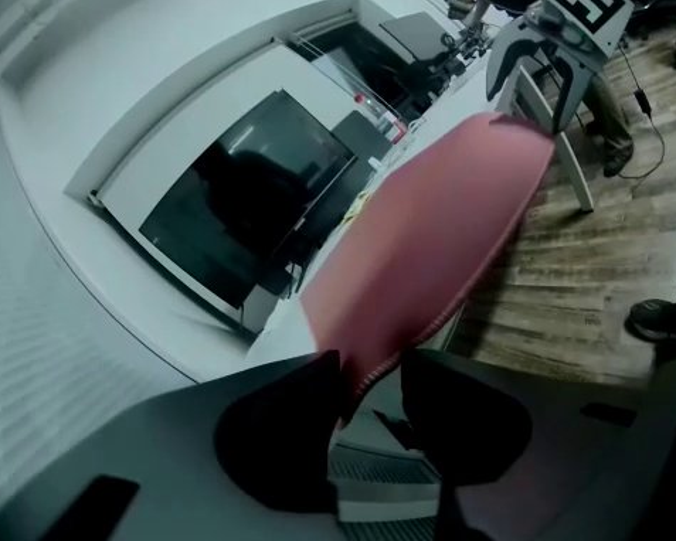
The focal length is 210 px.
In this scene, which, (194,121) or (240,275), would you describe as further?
(194,121)

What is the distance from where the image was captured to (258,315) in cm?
90.3

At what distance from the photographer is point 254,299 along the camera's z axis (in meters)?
0.887

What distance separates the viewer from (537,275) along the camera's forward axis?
0.706 meters

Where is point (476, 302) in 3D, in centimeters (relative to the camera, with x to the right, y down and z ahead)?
(70.0, 17.9, 95.0)

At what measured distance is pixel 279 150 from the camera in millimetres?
598

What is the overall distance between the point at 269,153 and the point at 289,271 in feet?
1.286

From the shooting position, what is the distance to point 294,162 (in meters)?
0.616

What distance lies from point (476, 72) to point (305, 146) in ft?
2.189

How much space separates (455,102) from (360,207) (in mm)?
433

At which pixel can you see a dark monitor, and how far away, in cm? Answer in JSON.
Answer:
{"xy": [241, 217], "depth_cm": 59.4}

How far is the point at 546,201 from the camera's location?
2.636ft

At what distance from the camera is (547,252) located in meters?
0.699

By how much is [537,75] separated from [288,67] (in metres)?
2.565

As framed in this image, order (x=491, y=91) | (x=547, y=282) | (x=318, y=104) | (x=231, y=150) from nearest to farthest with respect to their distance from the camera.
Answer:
(x=491, y=91) → (x=231, y=150) → (x=547, y=282) → (x=318, y=104)

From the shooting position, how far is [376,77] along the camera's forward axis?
1220 mm

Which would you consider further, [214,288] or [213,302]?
[213,302]

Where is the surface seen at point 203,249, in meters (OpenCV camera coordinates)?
(-0.384, -0.051, 0.572)
